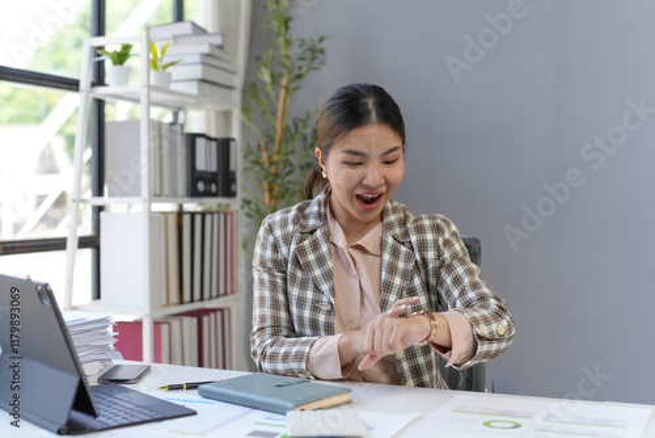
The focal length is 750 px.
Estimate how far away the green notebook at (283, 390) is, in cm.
133.8
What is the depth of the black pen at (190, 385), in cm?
146.1
